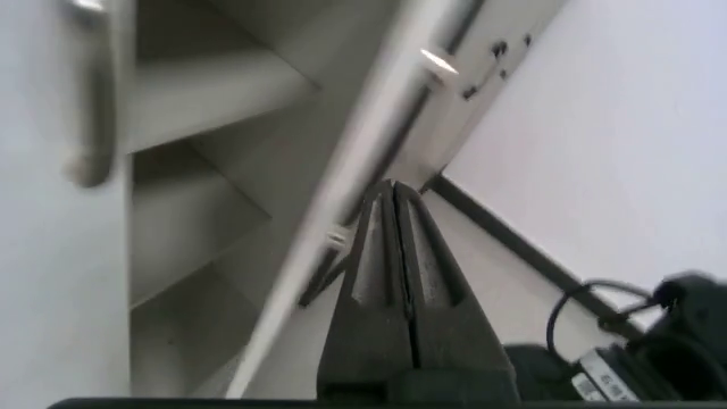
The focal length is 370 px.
estimated depth of the surface at (680, 136) (centimetres) = 74.8
